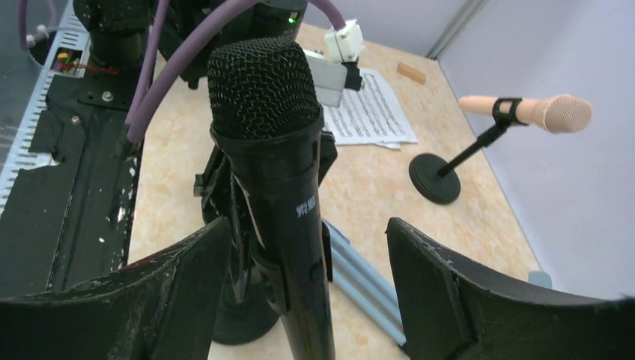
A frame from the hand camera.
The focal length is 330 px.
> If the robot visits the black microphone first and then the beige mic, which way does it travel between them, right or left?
Right.
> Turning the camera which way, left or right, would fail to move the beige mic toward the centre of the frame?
Left.
